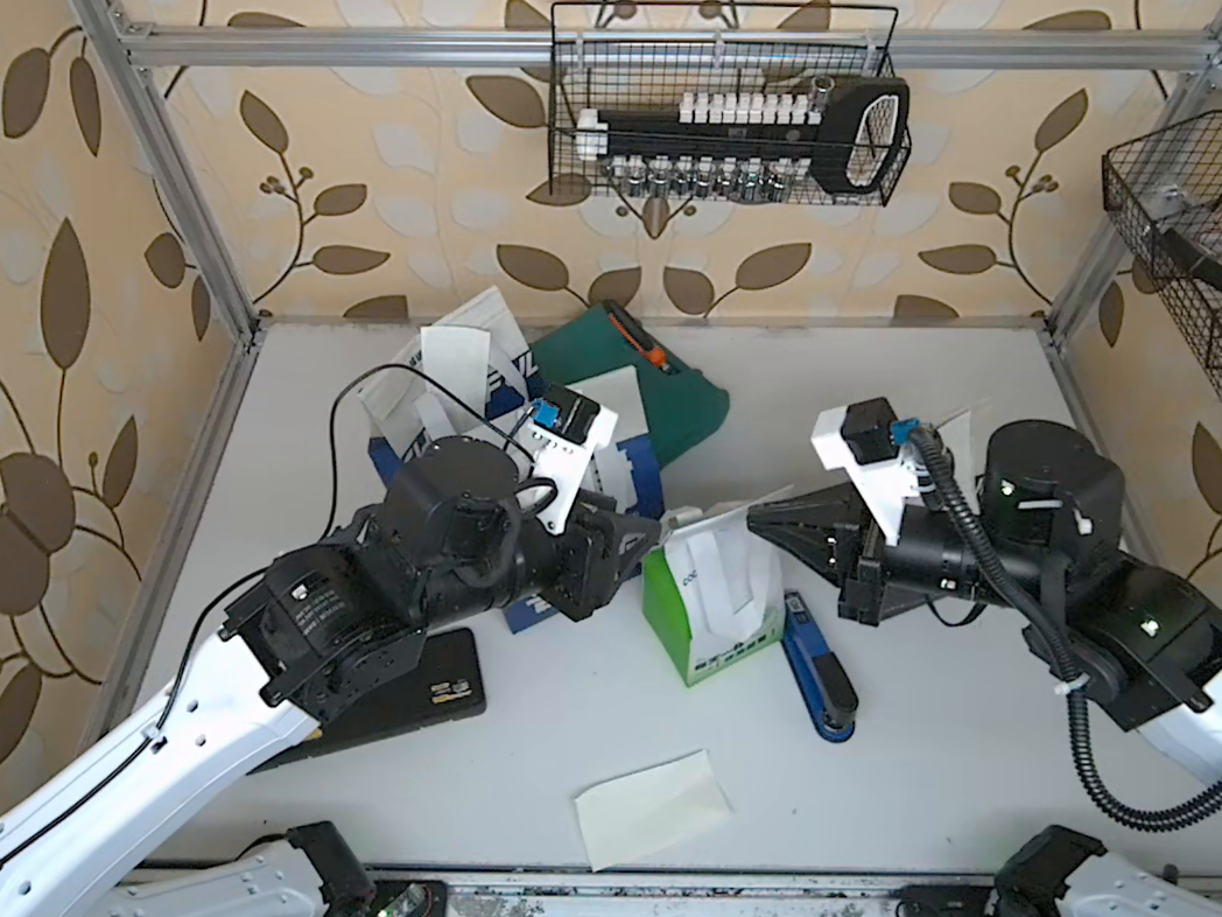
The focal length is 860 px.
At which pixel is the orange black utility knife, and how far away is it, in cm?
(617, 314), 110.2 cm
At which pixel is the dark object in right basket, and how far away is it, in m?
(1178, 250), 0.774 m
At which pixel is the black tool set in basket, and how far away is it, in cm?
(850, 133), 85.4 cm
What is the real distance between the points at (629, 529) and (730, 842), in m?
0.410
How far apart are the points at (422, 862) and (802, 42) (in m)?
0.907
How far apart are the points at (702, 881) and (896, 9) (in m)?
0.880
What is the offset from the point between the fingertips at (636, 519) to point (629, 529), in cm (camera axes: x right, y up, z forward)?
-0.8, 0.2, -6.7
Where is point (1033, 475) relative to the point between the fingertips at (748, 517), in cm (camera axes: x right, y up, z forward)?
13.5, 4.2, -14.6
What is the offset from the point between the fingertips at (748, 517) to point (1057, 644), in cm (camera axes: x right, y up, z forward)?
15.1, -5.4, -13.9
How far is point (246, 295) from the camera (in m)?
1.235
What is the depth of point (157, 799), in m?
0.412
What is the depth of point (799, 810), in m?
0.820
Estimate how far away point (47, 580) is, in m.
0.855
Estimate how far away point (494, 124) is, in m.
1.019
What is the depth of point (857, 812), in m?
0.831
